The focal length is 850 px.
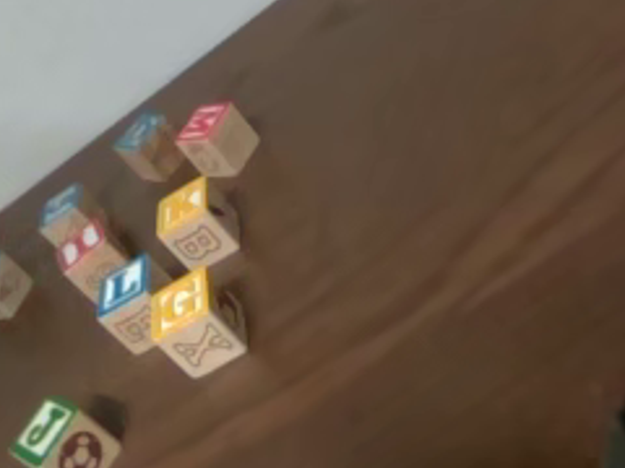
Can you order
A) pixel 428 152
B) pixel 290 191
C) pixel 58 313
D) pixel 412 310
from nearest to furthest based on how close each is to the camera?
1. pixel 412 310
2. pixel 428 152
3. pixel 290 191
4. pixel 58 313

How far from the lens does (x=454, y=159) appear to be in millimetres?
379

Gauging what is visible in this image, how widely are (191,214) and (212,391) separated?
0.090 m

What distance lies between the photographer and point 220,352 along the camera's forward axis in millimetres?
365

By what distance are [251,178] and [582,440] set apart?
9.35 inches

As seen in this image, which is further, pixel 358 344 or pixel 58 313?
pixel 58 313

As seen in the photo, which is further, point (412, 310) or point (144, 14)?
point (144, 14)

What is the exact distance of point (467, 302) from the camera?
0.322 m

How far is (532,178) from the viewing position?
34.8cm

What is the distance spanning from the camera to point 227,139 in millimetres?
461

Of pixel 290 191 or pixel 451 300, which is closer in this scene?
pixel 451 300

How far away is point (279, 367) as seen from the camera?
1.149 ft

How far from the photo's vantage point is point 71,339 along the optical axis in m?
0.445

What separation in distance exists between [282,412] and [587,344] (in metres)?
0.113

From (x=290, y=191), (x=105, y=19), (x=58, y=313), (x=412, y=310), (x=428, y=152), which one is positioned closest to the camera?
(x=412, y=310)

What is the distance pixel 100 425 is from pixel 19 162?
0.306 m

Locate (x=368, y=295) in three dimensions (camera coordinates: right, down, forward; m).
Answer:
(0.021, 0.024, 0.351)

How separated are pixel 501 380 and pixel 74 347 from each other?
9.32 inches

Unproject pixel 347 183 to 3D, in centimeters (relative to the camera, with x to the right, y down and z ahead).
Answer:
(1.5, -2.4, 40.7)

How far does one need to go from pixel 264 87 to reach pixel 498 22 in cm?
14.9

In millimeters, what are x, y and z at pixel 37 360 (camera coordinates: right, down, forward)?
(-150, 70, 450)

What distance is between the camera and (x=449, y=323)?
0.320 m

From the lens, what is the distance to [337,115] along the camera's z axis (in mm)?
453
